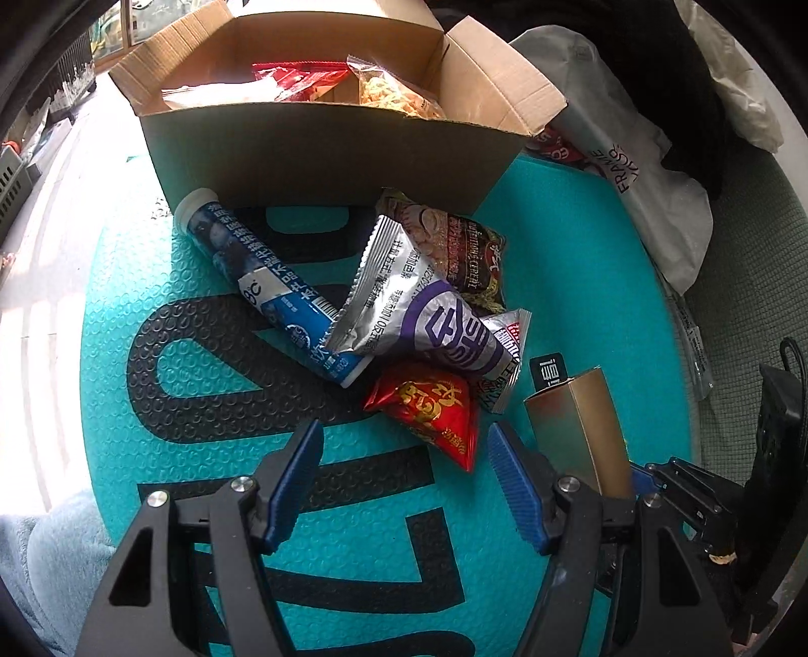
To pass between the blue tube and the silver-purple packet @ <424, 309> without going around either, which side of the blue tube should the fingers skim past, left or right?

right

Two claims: the blue tube is to the left of the red packet @ <435, 410>, or the blue tube is to the right of the red packet @ <435, 410>, from the camera's view. Which direction appears in the false claim: left or right?

right

